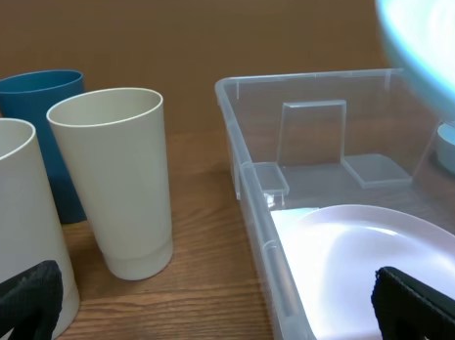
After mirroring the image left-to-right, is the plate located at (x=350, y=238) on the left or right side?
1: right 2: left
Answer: 2
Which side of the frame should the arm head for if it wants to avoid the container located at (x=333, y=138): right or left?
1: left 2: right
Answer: 1
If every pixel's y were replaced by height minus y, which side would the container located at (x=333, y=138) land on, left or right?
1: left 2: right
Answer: 2
